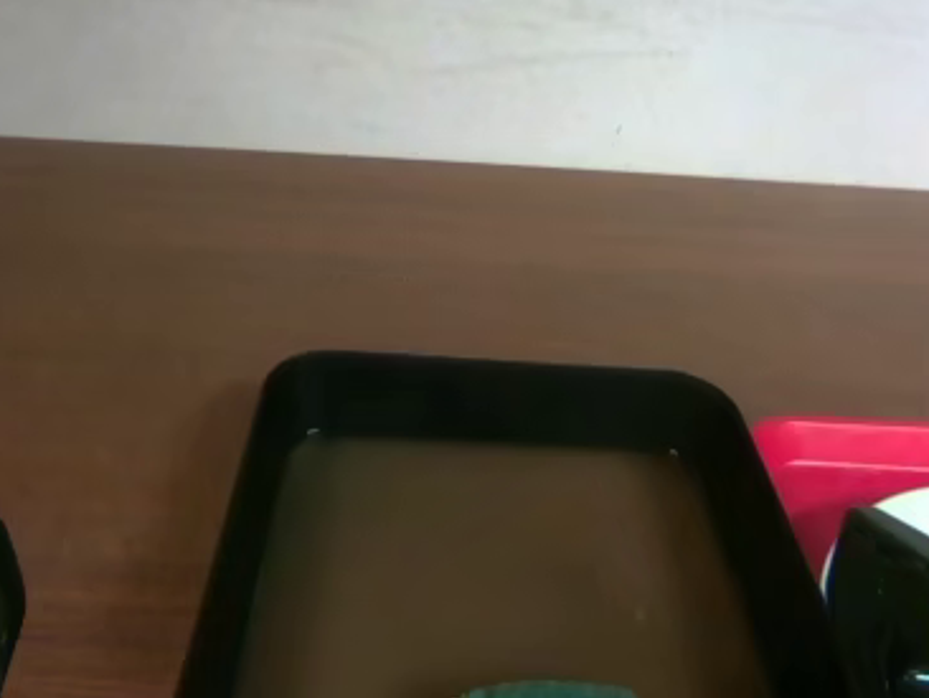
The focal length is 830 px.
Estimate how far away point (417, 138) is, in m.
0.619
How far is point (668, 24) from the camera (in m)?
0.578
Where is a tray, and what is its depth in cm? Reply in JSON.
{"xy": [437, 569], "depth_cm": 28.8}
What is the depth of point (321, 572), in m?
0.283
